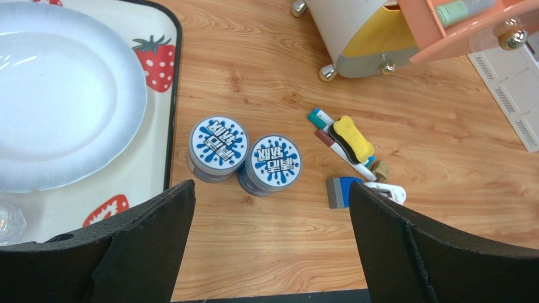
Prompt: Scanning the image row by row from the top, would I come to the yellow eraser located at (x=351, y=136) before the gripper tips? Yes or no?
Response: Yes

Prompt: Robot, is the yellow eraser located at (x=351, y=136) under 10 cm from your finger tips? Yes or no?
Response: No

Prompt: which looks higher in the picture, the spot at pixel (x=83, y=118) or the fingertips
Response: The spot at pixel (x=83, y=118)

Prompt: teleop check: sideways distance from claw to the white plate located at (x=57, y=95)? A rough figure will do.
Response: Left: 25 cm

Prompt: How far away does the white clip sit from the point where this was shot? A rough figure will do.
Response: 40 cm

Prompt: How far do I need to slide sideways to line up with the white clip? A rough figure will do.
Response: Right: 17 cm

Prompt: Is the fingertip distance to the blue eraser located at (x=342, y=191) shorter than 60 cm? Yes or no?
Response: Yes

